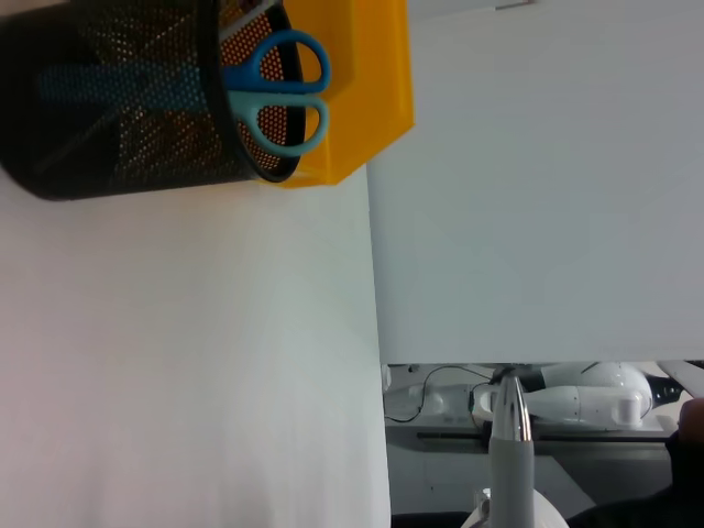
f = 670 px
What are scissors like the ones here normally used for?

cutting paper and similar materials

For this image, determine the depth of the spot at pixel x=328, y=288.

62.8 cm

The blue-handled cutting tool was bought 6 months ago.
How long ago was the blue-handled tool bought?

6 months ago

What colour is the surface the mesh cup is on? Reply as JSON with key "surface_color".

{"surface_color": "white"}

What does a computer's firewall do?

blocks unwanted network traffic

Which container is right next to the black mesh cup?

a yellow-orange plastic bin

camera to the spot at pixel x=439, y=444 distance pls

192.9 cm

